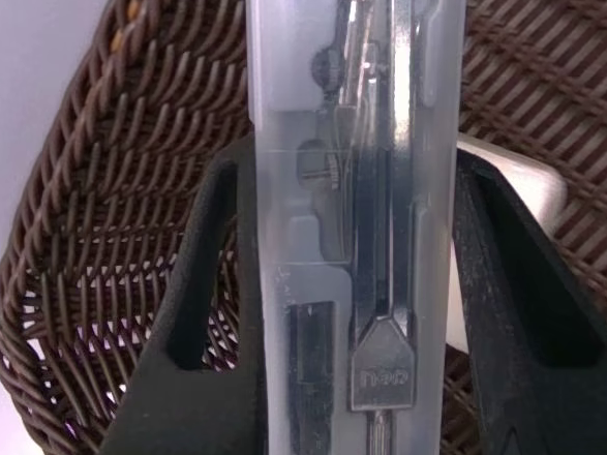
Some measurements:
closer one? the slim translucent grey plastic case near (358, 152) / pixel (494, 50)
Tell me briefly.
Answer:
Looks like the slim translucent grey plastic case near (358, 152).
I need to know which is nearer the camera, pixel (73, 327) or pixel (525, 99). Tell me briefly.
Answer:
Pixel (525, 99) is closest.
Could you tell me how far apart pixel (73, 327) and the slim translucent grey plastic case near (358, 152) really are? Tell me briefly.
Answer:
Estimated: 15.0cm.
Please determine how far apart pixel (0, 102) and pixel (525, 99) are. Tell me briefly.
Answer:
approx 16.3cm
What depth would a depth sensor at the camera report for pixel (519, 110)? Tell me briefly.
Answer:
About 20.8cm.
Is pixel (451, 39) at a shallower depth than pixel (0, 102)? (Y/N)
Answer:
Y
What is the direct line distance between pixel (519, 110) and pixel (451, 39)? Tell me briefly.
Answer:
I get 8.3cm.
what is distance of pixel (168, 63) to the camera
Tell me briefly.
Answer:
18.9cm or so.
